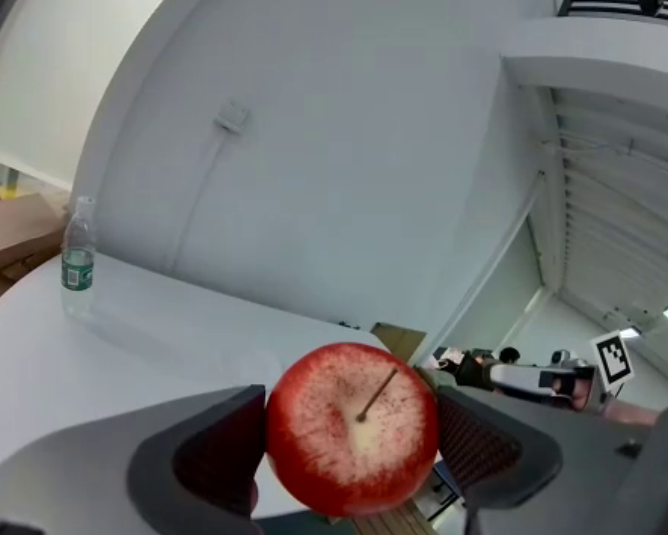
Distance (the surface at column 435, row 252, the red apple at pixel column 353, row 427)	1289 mm.
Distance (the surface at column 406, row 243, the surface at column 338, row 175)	497 mm.
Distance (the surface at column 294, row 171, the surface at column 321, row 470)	764 mm.
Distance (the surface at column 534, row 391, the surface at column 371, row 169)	829 mm.
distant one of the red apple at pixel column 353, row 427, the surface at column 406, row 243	The surface at column 406, row 243.
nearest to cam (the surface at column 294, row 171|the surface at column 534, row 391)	The surface at column 534, row 391.
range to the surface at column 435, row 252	1218 mm.
